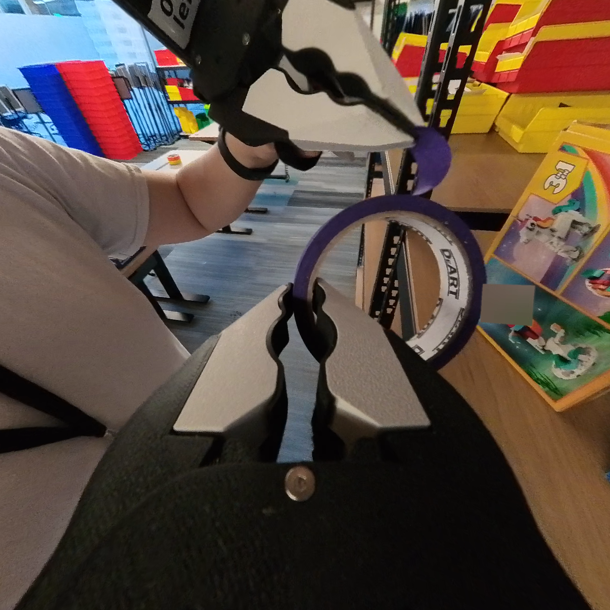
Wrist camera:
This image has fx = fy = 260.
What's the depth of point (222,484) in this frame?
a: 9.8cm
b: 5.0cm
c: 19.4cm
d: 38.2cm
b: 5.0cm
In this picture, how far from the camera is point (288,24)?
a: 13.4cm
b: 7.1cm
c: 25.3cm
a: 13.4cm
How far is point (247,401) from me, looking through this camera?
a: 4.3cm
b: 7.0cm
b: 7.0cm
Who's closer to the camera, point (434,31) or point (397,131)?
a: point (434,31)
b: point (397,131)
b: point (397,131)
